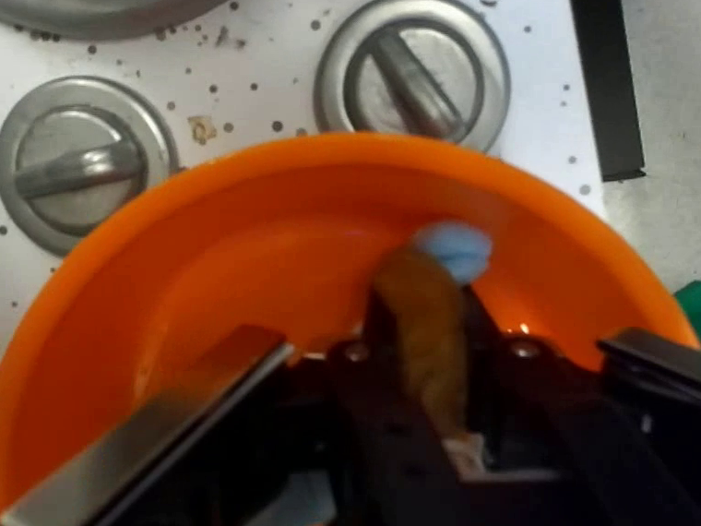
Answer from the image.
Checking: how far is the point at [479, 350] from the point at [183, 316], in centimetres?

approx. 8.8 centimetres

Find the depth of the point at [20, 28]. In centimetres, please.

approx. 19.3 centimetres

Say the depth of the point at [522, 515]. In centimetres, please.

approx. 9.0 centimetres

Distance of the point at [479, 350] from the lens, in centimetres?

approx. 13.5 centimetres

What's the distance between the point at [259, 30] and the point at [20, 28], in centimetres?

approx. 7.1 centimetres

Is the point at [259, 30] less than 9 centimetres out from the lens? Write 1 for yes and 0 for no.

0

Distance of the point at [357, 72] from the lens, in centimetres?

approx. 19.1 centimetres

